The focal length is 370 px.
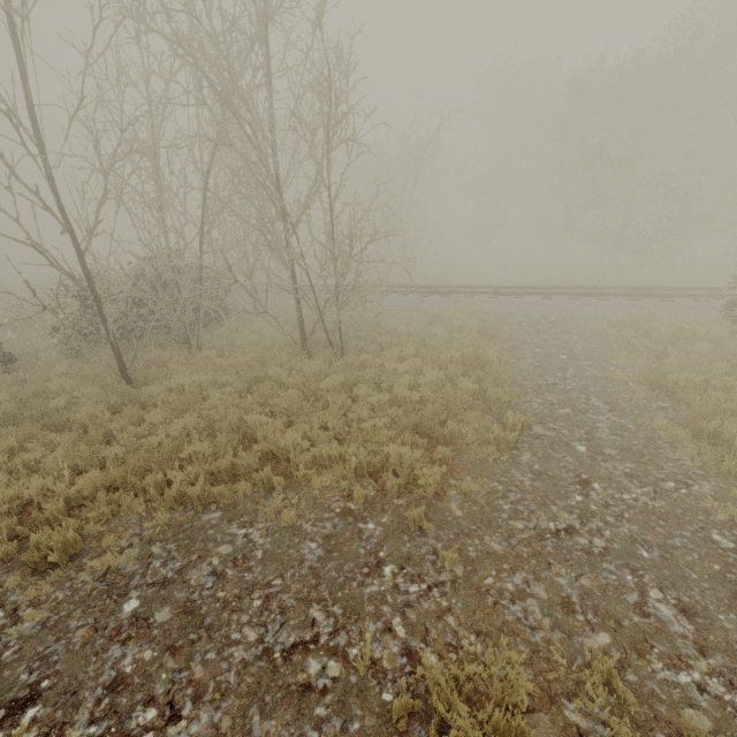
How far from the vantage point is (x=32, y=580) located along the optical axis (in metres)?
4.54

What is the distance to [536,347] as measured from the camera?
1178 cm

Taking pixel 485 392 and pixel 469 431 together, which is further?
pixel 485 392

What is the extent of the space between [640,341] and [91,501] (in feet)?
45.0

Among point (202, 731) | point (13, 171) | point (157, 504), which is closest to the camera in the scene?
point (202, 731)

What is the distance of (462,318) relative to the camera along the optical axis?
14.1 meters

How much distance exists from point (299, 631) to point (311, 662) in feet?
1.12

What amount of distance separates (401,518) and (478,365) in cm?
560

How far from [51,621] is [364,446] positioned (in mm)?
4589

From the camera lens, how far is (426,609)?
4.00 metres

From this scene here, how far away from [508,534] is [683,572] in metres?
1.89

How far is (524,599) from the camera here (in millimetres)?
4055

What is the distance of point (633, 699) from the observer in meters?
3.07

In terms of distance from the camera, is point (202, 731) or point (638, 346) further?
point (638, 346)

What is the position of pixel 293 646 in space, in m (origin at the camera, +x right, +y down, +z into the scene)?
(-0.76, 2.81, 3.73)

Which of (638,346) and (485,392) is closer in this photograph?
(485,392)

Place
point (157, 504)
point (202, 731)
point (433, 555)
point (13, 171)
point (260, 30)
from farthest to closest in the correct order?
point (260, 30)
point (13, 171)
point (157, 504)
point (433, 555)
point (202, 731)

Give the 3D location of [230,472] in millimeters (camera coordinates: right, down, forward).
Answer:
(-2381, 1803, 6375)

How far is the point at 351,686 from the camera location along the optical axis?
3.37 m

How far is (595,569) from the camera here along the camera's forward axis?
14.3 feet

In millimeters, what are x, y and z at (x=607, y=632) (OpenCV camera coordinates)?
(2391, 2645, 3688)

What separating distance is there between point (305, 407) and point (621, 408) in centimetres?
675

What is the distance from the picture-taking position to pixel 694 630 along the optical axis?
366 centimetres
